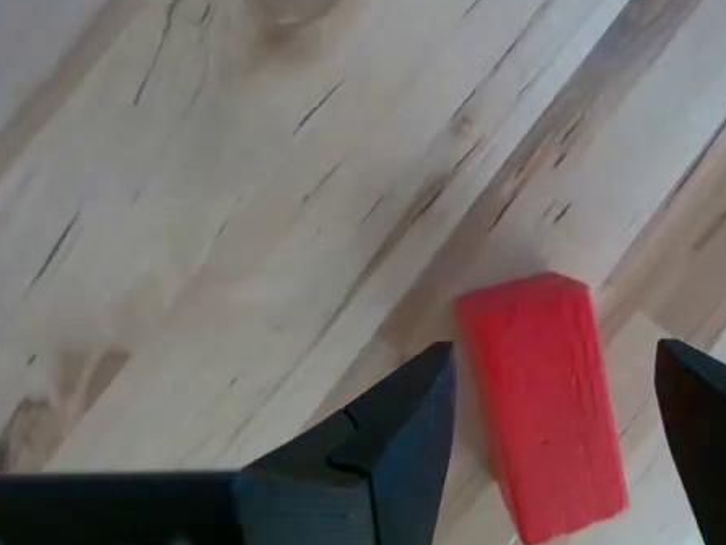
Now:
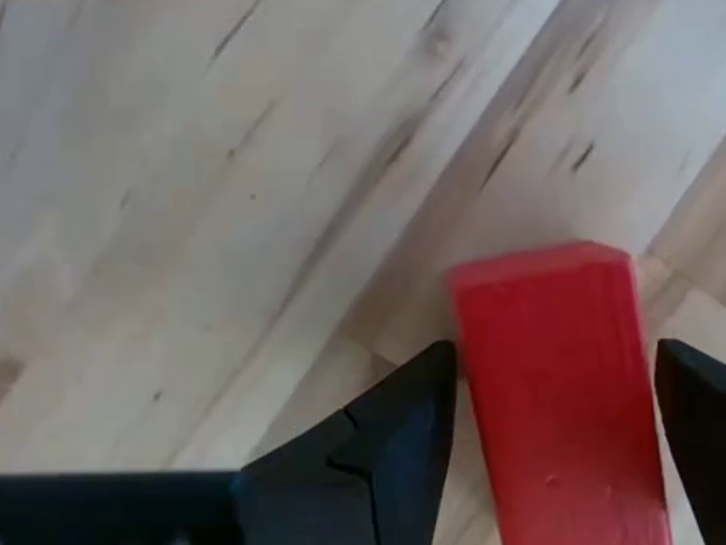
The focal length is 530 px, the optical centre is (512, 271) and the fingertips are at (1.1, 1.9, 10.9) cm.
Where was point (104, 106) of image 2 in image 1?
[214, 157]
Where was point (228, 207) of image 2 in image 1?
[300, 239]
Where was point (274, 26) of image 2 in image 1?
[347, 105]
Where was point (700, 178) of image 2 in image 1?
[643, 232]
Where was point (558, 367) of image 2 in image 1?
[546, 365]
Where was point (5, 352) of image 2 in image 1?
[117, 344]
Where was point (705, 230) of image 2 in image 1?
[645, 270]
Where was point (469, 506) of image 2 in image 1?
[471, 464]
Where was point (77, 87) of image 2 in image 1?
[195, 142]
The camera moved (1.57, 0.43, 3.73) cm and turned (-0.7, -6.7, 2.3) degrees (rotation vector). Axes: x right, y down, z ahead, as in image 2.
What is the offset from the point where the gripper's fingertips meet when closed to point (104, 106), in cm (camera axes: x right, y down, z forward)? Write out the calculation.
Match in image 1: (214, 157)
Lens distortion: small
Corrected for the turn = (214, 157) rotated by (0.7, 6.7, -2.3) degrees = (286, 167)
Parallax in x = 286 - 104 = 182 px
Pixels from centre = 286 - 512 = -226 px
Depth = (focal length × move right - pixels from centre × move ahead) / parallax = (530 × 1.57 - (-226) × 3.73) / 182 = (832.1 - (-842.98)) / 182 = 1675.08 / 182 = 9.2 cm
Right of the camera = (x - centre x) × depth / focal length = (104 - 512) × 9.2 / 530 = -7.1 cm
Down from the camera = (y - centre y) × depth / focal length = (106 - 271) × 9.2 / 530 = -2.9 cm
From the fingertips = (right, down, depth) - fingertips = (-7.1, -2.9, 9.2) - (1.1, 1.9, 10.9) = (-8.2, -4.8, -1.7) cm
Between the fingers? no
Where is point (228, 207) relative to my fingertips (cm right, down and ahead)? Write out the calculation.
Match in image 1: (300, 239)
Lens distortion: small
Corrected for the turn = (300, 239) rotated by (0.7, 6.7, -2.3) degrees = (368, 241)
Parallax in x = 368 - 228 = 140 px
Pixels from centre = 368 - 512 = -144 px
Depth = (focal length × move right - pixels from centre × move ahead) / parallax = (530 × 1.57 - (-144) × 3.73) / 140 = (832.1 - (-537.12)) / 140 = 1369.22 / 140 = 9.8 cm
Right of the camera = (x - centre x) × depth / focal length = (228 - 512) × 9.8 / 530 = -5.3 cm
Down from the camera = (y - centre y) × depth / focal length = (207 - 271) × 9.8 / 530 = -1.2 cm
From the fingertips = (right, down, depth) - fingertips = (-5.3, -1.2, 9.8) - (1.1, 1.9, 10.9) = (-6.4, -3.1, -1.1) cm
Between the fingers? no
